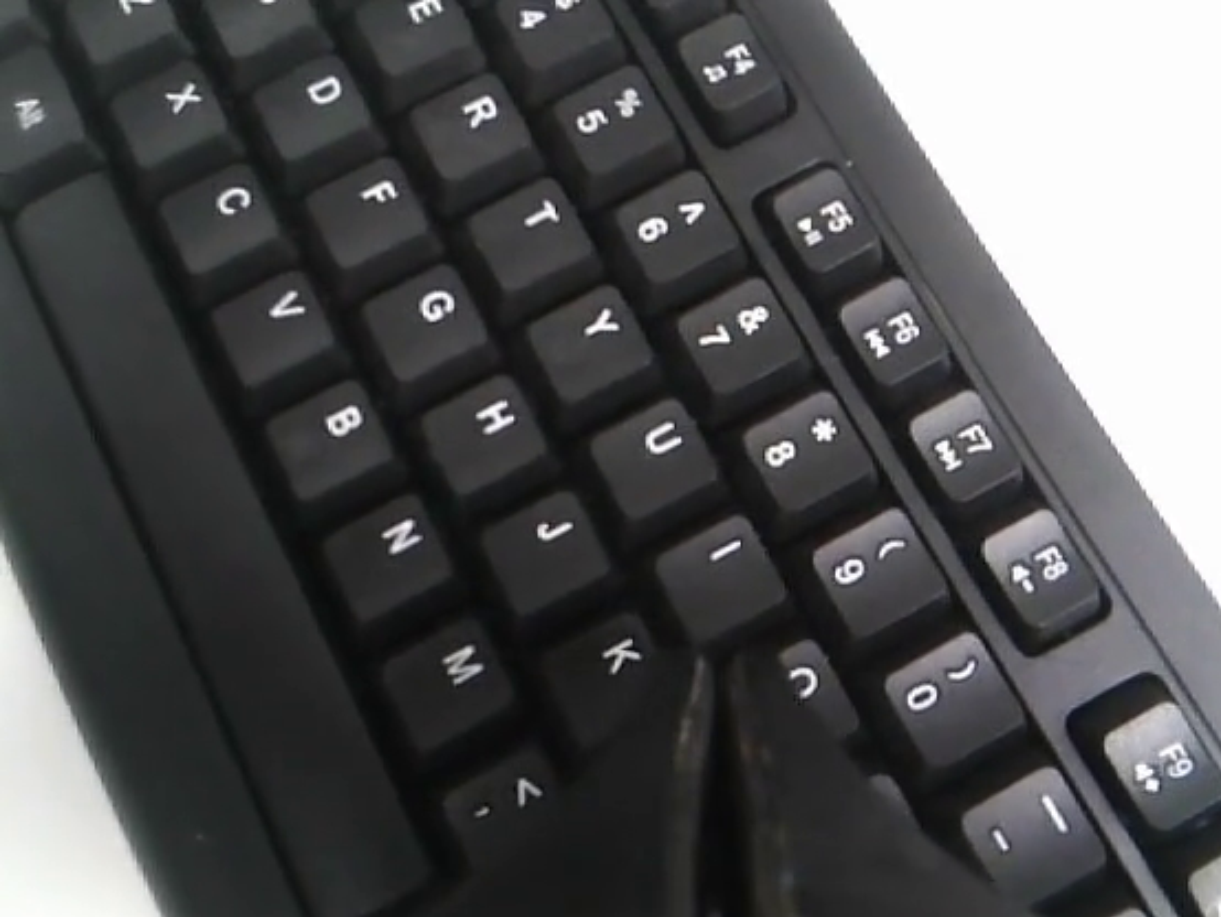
width (the spacebar): 0.6 inches
the spacebar end-to-end length: 4.4 inches
